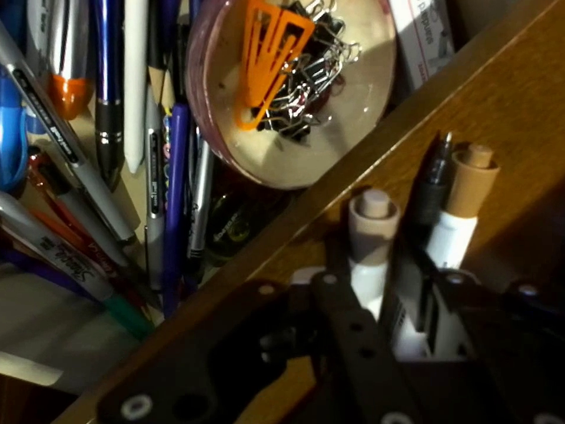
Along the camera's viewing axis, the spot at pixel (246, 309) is 115 mm out.
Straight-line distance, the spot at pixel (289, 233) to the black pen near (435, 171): 60 mm.
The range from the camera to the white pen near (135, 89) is 210 mm.
